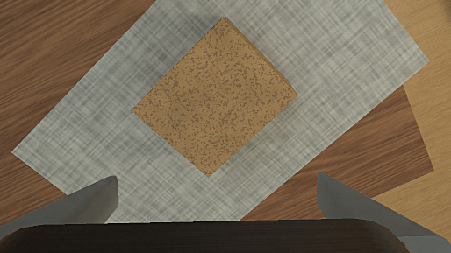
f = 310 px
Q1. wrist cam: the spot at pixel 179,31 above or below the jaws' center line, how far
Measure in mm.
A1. 80 mm up in the wrist view.

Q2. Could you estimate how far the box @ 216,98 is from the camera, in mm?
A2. I'd estimate 416 mm.

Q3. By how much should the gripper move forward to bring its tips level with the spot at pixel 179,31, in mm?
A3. The spot at pixel 179,31 is 368 mm ahead.

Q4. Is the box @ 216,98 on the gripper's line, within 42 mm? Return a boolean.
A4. True

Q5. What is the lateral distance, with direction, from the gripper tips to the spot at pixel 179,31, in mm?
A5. Probably 87 mm left.

